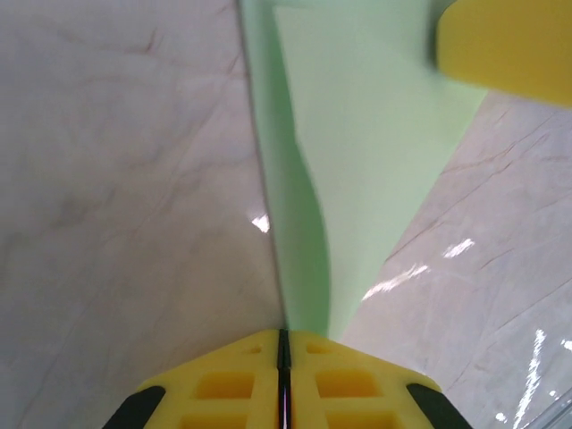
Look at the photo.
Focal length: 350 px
the paper at column 357, row 134 left-right offset from the jaws ... Right by 1.8 cm
the paper at column 357, row 134 approach depth from fingertips ... 1.6 cm
